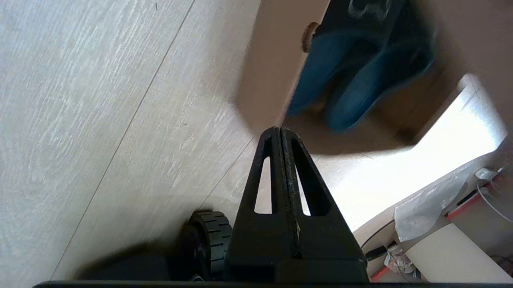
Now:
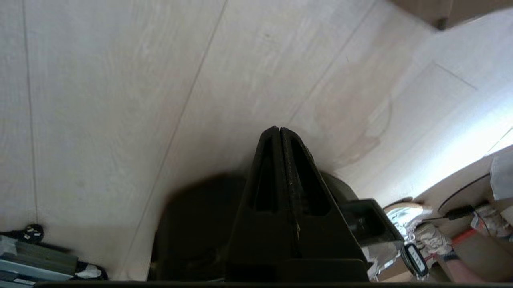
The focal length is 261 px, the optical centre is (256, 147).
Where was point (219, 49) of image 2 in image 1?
[136, 135]
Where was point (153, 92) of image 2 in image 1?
[61, 174]
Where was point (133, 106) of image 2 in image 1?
[36, 188]
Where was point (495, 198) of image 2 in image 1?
[400, 240]
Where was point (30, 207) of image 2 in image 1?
out of view
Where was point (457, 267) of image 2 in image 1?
out of view
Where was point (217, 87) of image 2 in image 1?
[134, 167]
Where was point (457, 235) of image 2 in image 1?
[374, 274]
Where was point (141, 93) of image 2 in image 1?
[47, 175]
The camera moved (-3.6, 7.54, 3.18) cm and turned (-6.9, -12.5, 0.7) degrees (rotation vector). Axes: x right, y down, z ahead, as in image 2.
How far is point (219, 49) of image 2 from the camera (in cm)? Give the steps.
Same point in image 1: (136, 135)
Lens distortion: small
Corrected for the turn = (136, 135) rotated by (6.9, 12.5, -0.7) degrees = (198, 106)
Disparity in y = 106 - 49 = 57 px
Pixels from centre = 106 - 147 = -41 px
Depth = (focal length * move down - pixels from centre * move ahead) / disparity = (261 * 7.54 - (-41) * 3.18) / 57 = (1967.94 - (-130.38)) / 57 = 2098.32 / 57 = 36.8 cm
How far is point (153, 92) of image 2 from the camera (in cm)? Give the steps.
Same point in image 1: (61, 174)
Lens distortion: small
Corrected for the turn = (61, 174) rotated by (6.9, 12.5, -0.7) degrees = (139, 143)
Disparity in y = 143 - 92 = 51 px
Pixels from centre = 143 - 147 = -4 px
Depth = (focal length * move down - pixels from centre * move ahead) / disparity = (261 * 7.54 - (-4) * 3.18) / 51 = (1967.94 - (-12.72)) / 51 = 1980.66 / 51 = 38.8 cm
